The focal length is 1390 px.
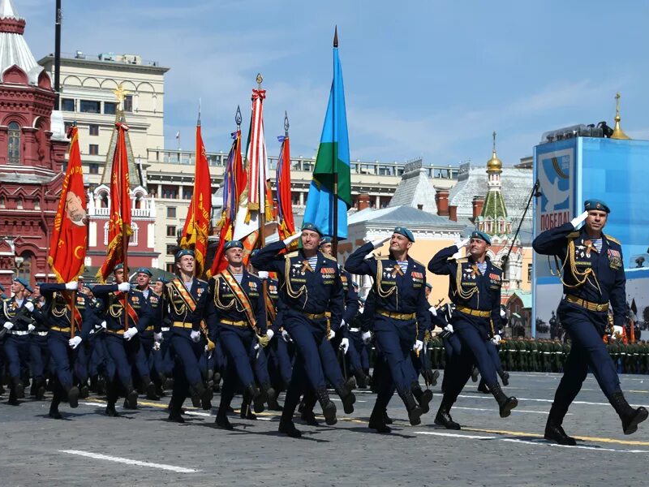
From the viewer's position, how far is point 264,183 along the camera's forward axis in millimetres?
24418

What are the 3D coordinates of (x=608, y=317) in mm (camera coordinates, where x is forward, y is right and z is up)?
(11369, 2315, -606)

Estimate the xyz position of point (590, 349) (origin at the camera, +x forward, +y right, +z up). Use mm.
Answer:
(11009, 2107, -837)

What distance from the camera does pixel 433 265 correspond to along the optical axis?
43.1 feet

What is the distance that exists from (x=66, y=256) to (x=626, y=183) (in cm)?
4039

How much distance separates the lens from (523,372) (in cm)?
3530

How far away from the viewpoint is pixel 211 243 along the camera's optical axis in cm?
4839

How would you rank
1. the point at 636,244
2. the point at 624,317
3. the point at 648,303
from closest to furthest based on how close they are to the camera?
1. the point at 624,317
2. the point at 648,303
3. the point at 636,244

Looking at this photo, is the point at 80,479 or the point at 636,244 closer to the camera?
the point at 80,479

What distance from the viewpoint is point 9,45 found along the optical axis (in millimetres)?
76305

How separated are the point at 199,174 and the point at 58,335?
10646 mm

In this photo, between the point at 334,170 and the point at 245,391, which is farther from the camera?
the point at 334,170

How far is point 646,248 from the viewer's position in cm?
5674

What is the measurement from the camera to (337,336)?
1731cm

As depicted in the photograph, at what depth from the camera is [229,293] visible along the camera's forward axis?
1372 centimetres

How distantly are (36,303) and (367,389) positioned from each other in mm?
5507

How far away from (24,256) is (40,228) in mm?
1746

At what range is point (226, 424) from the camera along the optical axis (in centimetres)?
1355

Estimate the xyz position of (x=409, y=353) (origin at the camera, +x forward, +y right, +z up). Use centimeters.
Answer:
(1326, 81, -105)

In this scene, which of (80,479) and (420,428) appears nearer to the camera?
(80,479)

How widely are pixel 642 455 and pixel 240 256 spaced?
16.3 feet

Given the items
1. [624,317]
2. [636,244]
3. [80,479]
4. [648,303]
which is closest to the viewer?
[80,479]

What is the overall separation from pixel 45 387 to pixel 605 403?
927 centimetres
